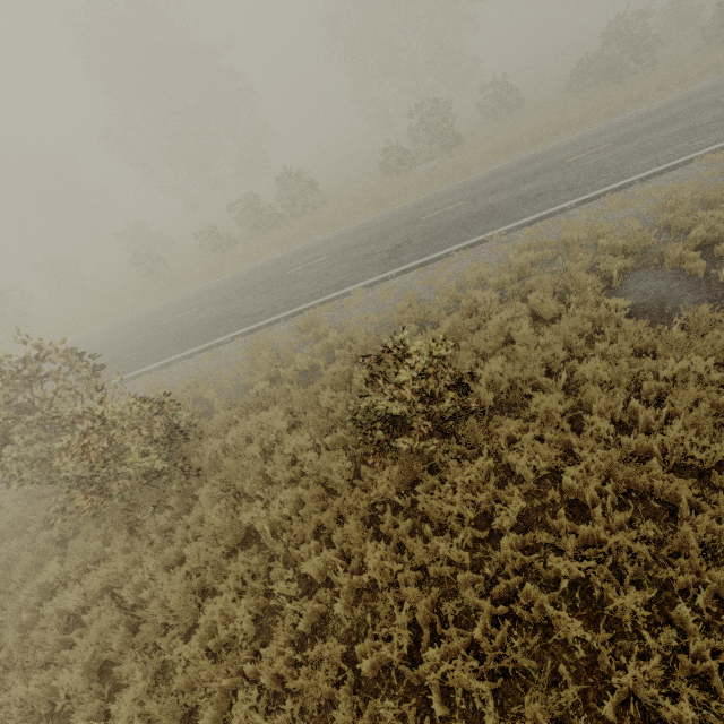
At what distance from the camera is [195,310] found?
1512cm

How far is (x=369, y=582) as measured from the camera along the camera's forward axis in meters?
4.82

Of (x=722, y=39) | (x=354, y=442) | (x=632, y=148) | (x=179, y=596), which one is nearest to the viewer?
(x=179, y=596)

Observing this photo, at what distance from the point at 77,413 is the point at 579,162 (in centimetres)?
1710

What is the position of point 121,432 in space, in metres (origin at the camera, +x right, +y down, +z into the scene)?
(-4.21, 1.24, 6.34)

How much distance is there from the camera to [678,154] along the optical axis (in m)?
11.2

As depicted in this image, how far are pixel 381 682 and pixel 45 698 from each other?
4.72 meters

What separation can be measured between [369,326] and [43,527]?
28.5 ft

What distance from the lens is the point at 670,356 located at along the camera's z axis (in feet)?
18.5

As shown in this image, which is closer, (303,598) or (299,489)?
(303,598)

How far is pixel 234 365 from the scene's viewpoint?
34.8ft

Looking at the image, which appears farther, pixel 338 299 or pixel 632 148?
pixel 632 148

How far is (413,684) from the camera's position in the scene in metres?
3.86

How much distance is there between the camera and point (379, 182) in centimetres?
2312

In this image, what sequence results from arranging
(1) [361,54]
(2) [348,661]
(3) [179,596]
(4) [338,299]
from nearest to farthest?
(2) [348,661] → (3) [179,596] → (4) [338,299] → (1) [361,54]

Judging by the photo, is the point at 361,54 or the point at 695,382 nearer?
the point at 695,382

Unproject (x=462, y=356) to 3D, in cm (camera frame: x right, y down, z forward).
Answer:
(200, -10, 723)

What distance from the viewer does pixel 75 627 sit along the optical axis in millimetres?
5805

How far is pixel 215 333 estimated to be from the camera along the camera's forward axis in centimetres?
1261

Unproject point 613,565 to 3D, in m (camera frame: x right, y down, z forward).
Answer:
(2.84, 2.29, 4.08)
